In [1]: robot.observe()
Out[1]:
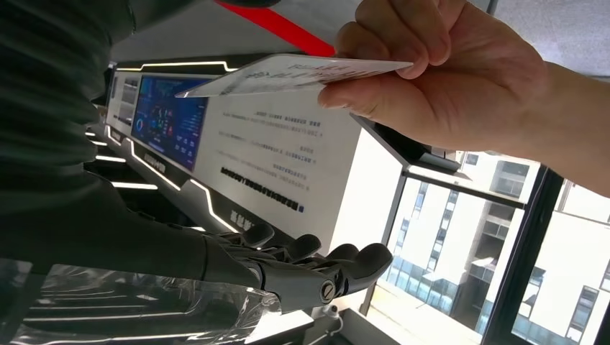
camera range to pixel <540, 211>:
282 cm.
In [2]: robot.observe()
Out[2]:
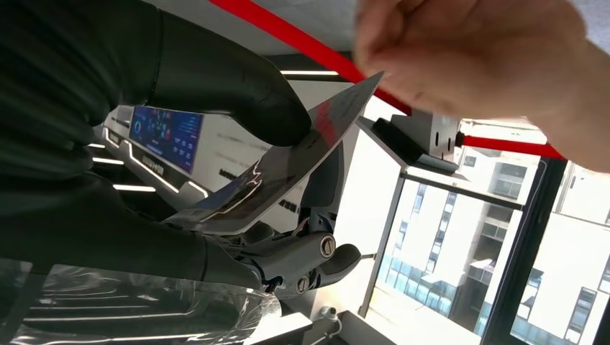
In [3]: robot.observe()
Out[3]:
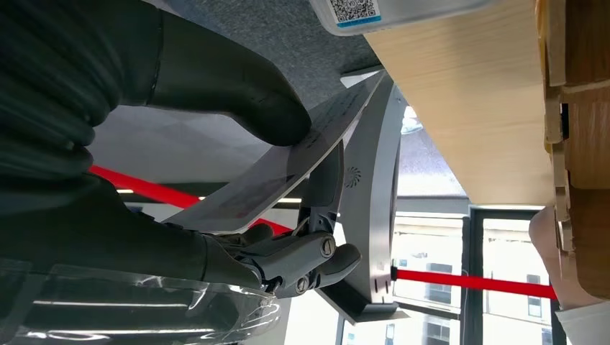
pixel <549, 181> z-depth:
40 cm.
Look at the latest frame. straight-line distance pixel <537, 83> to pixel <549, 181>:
24 cm.
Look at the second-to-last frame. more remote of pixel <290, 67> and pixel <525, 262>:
Pixel <290, 67>.
